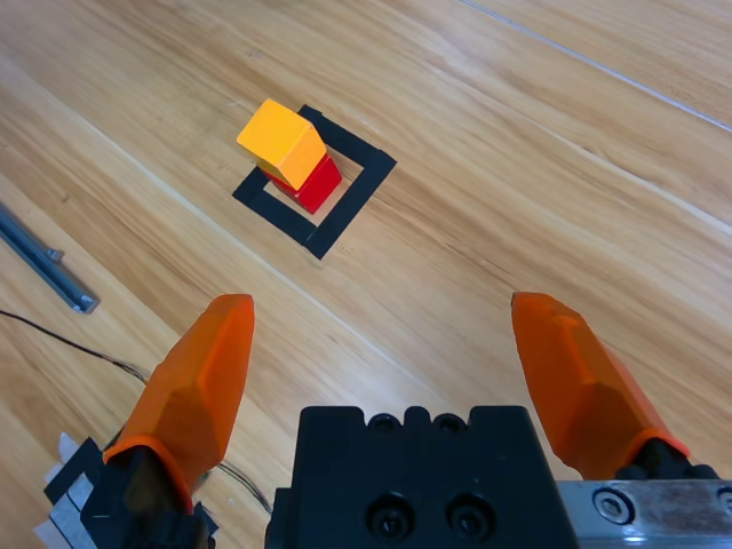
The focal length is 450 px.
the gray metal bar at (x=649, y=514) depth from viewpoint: 71 millimeters
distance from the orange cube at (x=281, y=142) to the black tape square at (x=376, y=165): 97 millimeters
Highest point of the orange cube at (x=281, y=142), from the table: 80 millimeters
